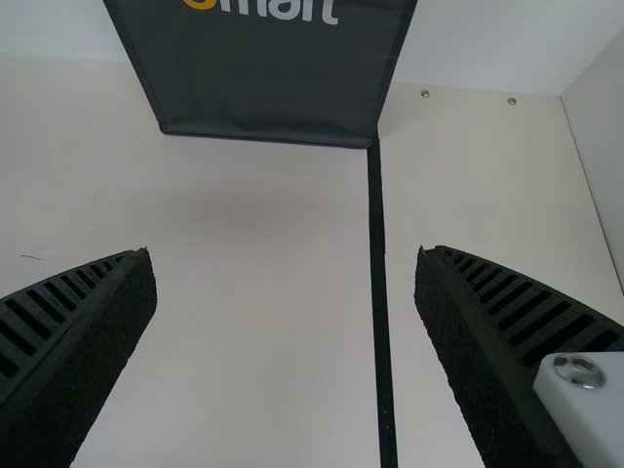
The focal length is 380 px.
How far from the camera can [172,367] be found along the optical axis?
402 mm

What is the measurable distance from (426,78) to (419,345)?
1.348 ft

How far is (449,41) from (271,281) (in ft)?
1.38

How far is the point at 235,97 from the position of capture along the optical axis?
1.531 ft

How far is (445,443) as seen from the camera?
0.39 m

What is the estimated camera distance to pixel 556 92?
0.62 metres

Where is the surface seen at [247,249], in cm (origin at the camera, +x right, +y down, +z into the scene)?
(-8.0, 1.9, 46.6)

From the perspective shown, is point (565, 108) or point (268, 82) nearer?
point (268, 82)

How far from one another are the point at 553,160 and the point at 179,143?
21.34 inches

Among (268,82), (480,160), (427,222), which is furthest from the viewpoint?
(480,160)

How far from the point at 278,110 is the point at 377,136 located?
15.4 cm

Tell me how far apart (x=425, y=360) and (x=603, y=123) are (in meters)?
0.43

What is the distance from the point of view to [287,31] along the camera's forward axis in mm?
384

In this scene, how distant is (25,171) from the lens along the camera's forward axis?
0.49m

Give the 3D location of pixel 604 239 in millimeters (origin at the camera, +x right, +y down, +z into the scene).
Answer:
(396, 8, 515)

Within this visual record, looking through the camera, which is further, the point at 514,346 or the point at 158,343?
the point at 158,343

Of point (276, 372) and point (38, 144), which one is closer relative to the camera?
point (276, 372)

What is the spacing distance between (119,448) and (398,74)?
0.60 meters

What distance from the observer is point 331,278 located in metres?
0.46

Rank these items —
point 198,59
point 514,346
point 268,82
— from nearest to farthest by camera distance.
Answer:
point 514,346
point 198,59
point 268,82

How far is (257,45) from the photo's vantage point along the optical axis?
1.313 feet

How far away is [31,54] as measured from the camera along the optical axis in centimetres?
57.0

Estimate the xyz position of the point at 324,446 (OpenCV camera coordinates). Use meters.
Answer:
(0.011, 0.214, 0.383)
